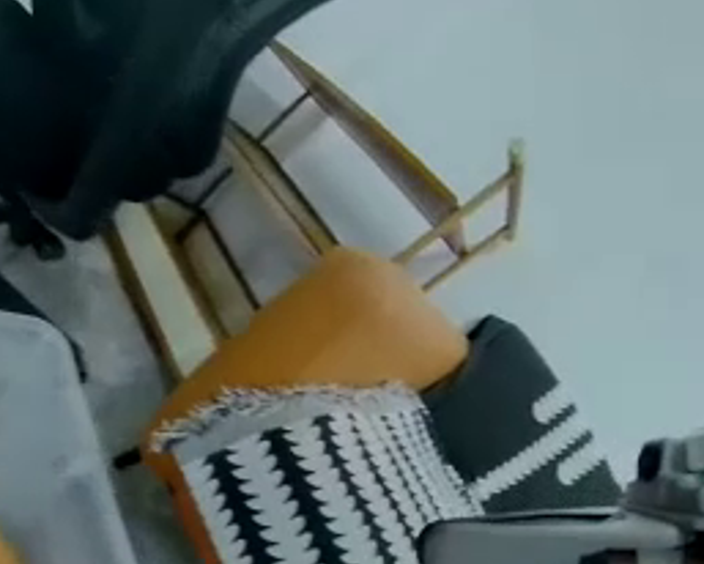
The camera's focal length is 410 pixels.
Judging by eye, the surface at (195, 461) is 38 centimeters from the camera.
Of the surface at (458, 412) and the surface at (321, 398), nearest the camera position is the surface at (321, 398).
The distance separating the surface at (220, 431) and the surface at (458, 412) is roughly 52 centimeters.
Comparing how far the surface at (472, 546) and the surface at (228, 420) are from the camera, the farther is the surface at (228, 420).
As the crow flies, the surface at (472, 546) to the surface at (231, 412) is 31 centimeters.
